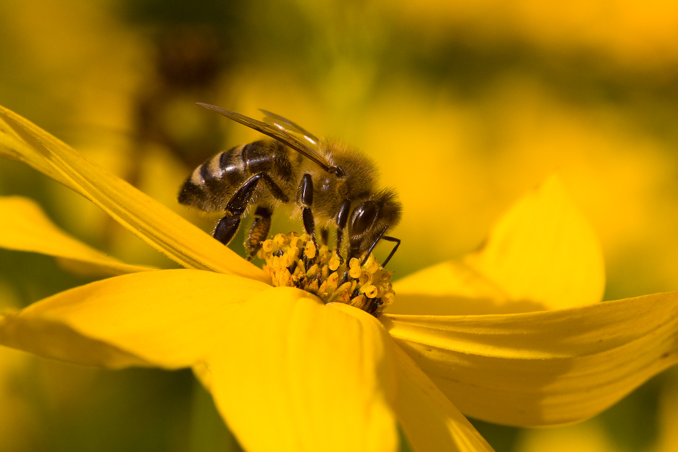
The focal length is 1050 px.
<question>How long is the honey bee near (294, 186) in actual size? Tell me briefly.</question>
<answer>Roughly 0.013 metres.</answer>
